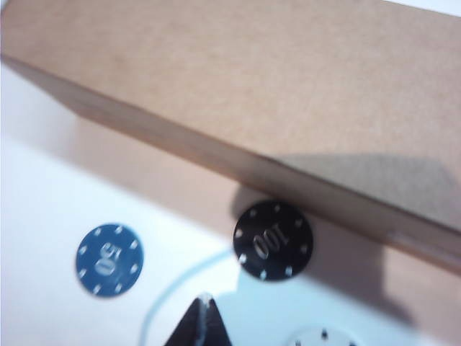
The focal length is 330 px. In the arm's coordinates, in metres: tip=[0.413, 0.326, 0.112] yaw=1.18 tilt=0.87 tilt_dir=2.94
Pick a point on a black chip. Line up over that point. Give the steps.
Black chip: pixel (272, 233)
Going straight down, the gripper lands at: (246, 289)
Offset right in the picture ≈ 0.013 m
Offset up in the picture ≈ 0.026 m
Picture right, in the arm's axes = (cos(yaw), sin(yaw)) = (cos(1.18), sin(1.18)) = (0.381, 0.925)
Picture up, in the arm's axes = (-sin(yaw), cos(yaw)) = (-0.925, 0.381)
Move = offset right × picture right + offset up × picture up = 0.013 × (0.381, 0.925) + 0.026 × (-0.925, 0.381) = (-0.019, 0.022) m
New position = tip + move = (0.413, 0.326) + (-0.019, 0.022) = (0.394, 0.348) m
Distance to move = √((-0.019)² + 0.022²) = 0.029 m
Lined up before moving (within 0.02 m)? 0.029 ≥ 0.02, so no
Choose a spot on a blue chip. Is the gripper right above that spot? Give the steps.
Blue chip: pixel (109, 259)
Going straight down, the gripper lands at: (246, 289)
Offset right in the picture ≈ -0.073 m
Offset up in the picture ≈ 0.013 m
Picture right, in the arm's axes = (cos(yaw), sin(yaw)) = (cos(1.18), sin(1.18)) = (0.381, 0.925)
Picture up, in the arm's axes = (-sin(yaw), cos(yaw)) = (-0.925, 0.381)
Move = offset right × picture right + offset up × picture up = -0.073 × (0.381, 0.925) + 0.013 × (-0.925, 0.381) = (-0.040, -0.063) m
New position = tip + move = (0.413, 0.326) + (-0.040, -0.063) = (0.373, 0.263) m
Distance to move = √((-0.040)² + (-0.063)²) = 0.075 m
Lined up (within 0.02 m)? 0.075 ≥ 0.02, so no
